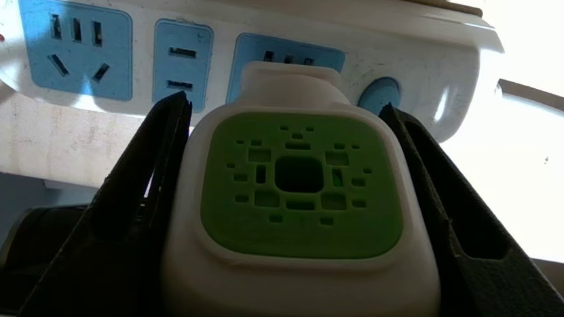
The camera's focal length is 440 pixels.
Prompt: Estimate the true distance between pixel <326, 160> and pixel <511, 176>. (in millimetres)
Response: 155

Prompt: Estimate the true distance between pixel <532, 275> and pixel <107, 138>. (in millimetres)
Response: 184

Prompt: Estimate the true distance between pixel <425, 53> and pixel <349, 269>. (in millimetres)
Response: 106

